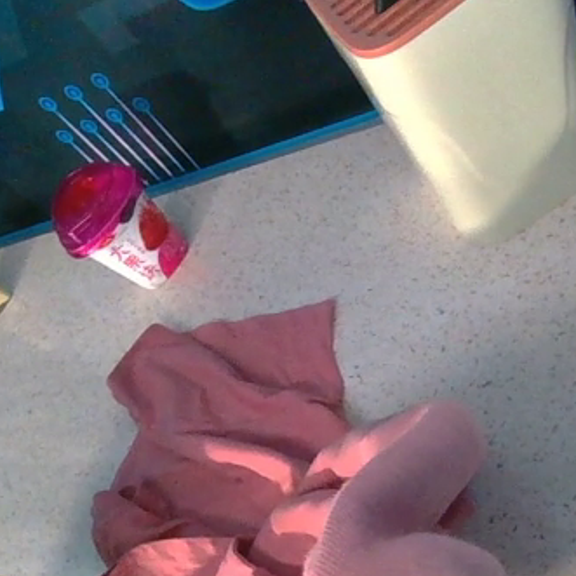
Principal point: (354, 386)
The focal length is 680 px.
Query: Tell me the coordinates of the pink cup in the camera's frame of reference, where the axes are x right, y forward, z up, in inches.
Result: -8.4, 23.4, 5.6
